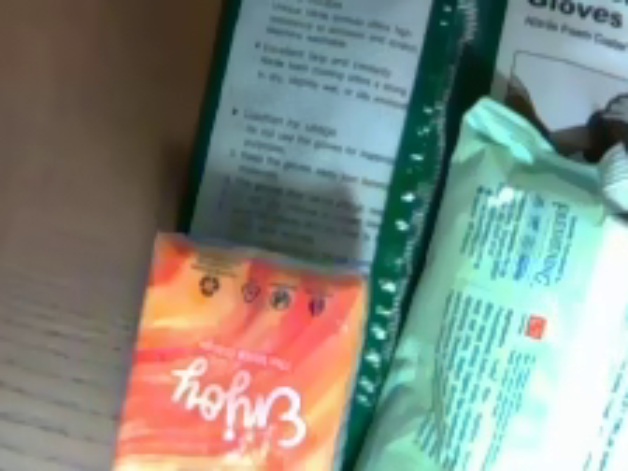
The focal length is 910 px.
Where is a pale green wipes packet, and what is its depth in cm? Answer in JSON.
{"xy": [576, 287], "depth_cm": 21.5}
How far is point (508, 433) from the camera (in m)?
0.214
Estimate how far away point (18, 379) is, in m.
0.245
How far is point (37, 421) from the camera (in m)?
0.244
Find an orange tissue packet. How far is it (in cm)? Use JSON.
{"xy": [248, 354], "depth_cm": 20.4}
